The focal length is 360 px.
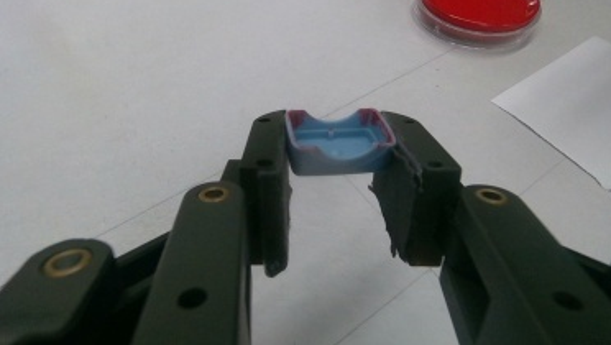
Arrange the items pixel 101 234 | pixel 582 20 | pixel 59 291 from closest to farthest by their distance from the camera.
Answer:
pixel 59 291 < pixel 101 234 < pixel 582 20

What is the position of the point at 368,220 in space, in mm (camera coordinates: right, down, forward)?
(28, 21, 157)

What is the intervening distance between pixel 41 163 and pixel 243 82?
110 mm

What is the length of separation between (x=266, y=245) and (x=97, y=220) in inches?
4.27

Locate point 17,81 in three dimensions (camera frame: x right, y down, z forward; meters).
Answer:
(-0.167, -0.053, 0.207)

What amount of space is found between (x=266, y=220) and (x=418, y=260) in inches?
1.56

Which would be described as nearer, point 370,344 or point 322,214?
point 370,344

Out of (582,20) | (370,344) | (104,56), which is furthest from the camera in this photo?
(582,20)

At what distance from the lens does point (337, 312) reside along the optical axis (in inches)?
5.29

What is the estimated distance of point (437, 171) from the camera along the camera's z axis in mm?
78

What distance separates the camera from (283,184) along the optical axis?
0.083 metres

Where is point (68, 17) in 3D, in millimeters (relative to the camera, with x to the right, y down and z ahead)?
(-162, -106, 244)

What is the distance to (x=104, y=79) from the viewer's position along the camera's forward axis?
0.683ft

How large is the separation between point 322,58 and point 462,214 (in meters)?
0.168

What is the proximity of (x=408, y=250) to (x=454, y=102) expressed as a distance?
13.7 cm

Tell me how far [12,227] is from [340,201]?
144mm

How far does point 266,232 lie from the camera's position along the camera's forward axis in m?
0.084

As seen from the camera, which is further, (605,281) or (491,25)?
(491,25)

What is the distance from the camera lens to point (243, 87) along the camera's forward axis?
205 millimetres

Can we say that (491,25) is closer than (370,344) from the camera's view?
No

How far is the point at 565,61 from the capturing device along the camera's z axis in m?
0.218

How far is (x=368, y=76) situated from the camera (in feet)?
0.690

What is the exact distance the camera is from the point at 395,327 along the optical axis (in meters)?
0.131
